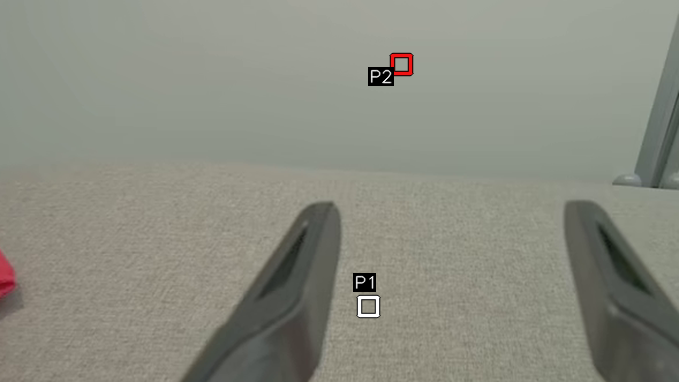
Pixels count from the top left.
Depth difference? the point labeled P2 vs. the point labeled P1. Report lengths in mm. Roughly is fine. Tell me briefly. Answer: Around 386 millimetres deeper.
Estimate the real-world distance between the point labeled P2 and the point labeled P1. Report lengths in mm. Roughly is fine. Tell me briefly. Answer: Just about 443 millimetres.
